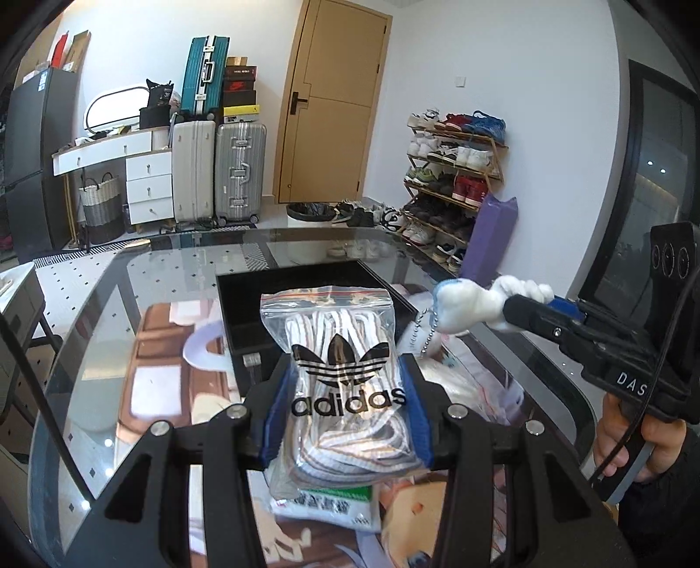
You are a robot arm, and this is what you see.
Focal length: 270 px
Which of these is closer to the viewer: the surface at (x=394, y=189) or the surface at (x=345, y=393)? The surface at (x=345, y=393).
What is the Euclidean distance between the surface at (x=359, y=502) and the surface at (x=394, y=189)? Roughly 8.1 ft.
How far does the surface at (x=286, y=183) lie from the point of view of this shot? Roughly 7.5 ft.
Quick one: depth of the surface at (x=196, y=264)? Roughly 1.4 ft.
